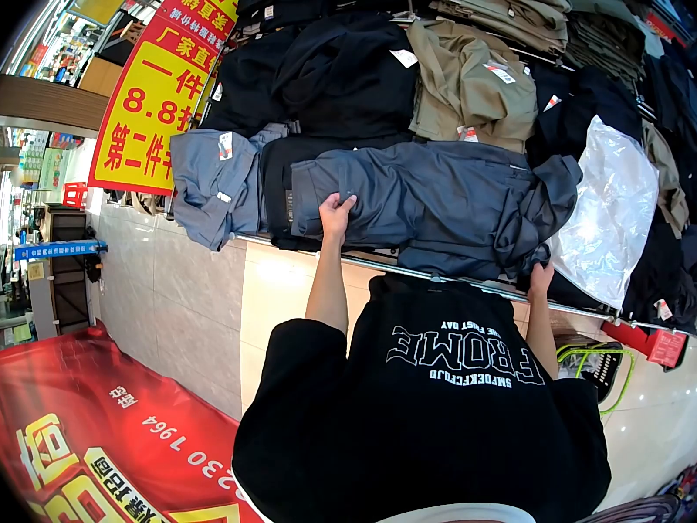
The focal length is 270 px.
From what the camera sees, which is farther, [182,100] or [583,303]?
[182,100]

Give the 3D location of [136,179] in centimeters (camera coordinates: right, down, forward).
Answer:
(-70.0, -26.9, 64.3)

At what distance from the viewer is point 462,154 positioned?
0.603 m

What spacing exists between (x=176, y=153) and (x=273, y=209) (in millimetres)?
441

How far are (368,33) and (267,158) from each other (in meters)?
0.435

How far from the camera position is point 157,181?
72.2 cm

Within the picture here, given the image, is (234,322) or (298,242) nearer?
(298,242)

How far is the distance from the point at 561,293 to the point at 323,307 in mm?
613

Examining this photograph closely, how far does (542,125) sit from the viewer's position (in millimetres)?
466

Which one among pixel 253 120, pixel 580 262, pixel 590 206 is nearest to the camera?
pixel 590 206

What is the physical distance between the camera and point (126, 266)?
2.059 meters

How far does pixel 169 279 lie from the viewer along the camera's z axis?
1856 mm

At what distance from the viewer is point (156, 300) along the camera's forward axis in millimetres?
1949

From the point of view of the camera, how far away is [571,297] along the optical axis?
528 millimetres

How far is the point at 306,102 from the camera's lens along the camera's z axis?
1.970 feet

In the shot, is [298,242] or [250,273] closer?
[298,242]

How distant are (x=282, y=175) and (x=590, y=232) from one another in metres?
0.827

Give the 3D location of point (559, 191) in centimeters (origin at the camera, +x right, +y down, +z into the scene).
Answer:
(47.1, -16.0, 44.9)

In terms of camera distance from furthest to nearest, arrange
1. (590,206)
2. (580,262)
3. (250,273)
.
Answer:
(250,273) > (580,262) > (590,206)

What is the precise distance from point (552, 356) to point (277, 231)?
2.370 ft

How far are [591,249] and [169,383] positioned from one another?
117.82 inches

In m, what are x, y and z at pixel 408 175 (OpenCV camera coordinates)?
(0.147, -0.214, 0.630)

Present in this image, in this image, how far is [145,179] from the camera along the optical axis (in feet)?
2.214
